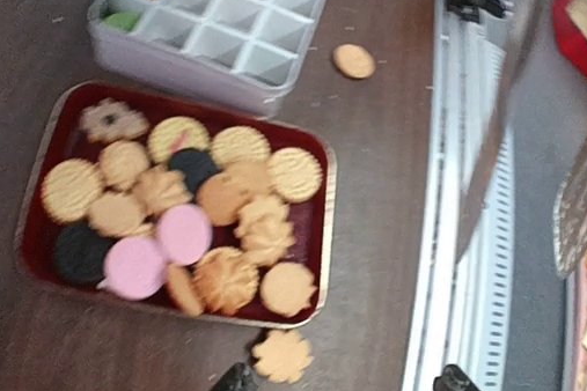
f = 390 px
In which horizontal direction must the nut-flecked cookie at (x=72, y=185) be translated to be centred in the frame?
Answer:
right
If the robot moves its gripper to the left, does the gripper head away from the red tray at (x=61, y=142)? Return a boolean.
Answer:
False
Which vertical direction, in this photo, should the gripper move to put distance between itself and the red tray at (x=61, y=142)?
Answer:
down
